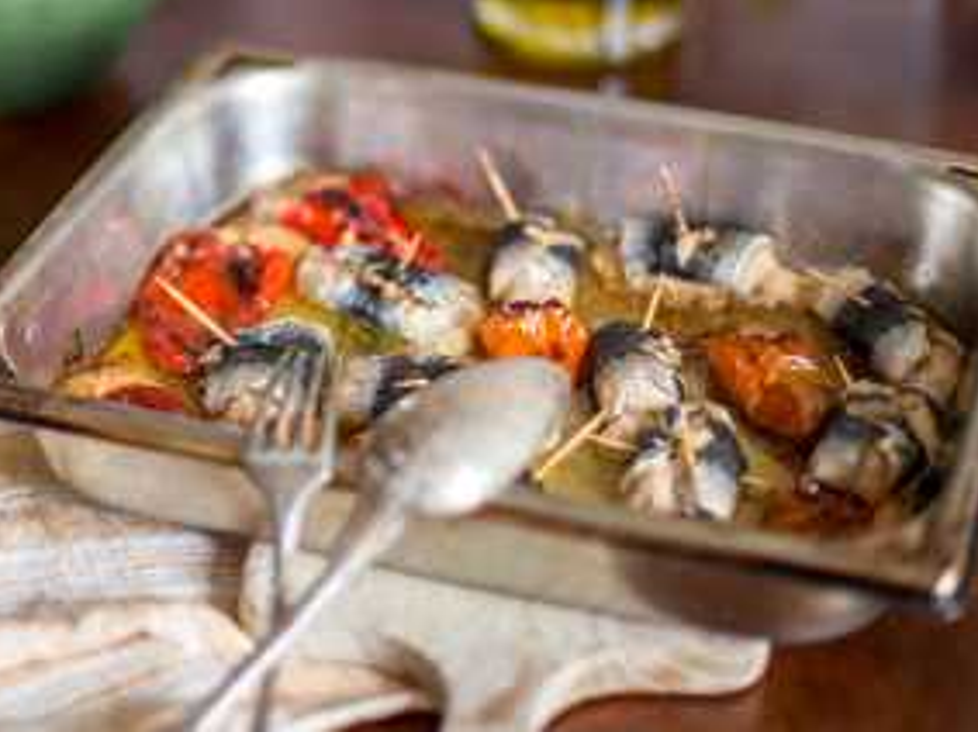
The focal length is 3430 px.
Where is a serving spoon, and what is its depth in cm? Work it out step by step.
Location: (419, 485)
Endpoints: (188, 726), (544, 360)
Span in pixels = √((544 − 188)² + (726 − 360)²) = 511 px
Actual span ≈ 14.6 cm
Distance = focal length × actual span / span in pixels = 3430 × 14.6 / 511 = 98.0 cm
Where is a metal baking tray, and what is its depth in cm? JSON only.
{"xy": [551, 167], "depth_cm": 120.1}
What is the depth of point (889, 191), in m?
1.147
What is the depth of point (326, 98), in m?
1.229
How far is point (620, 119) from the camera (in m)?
1.182
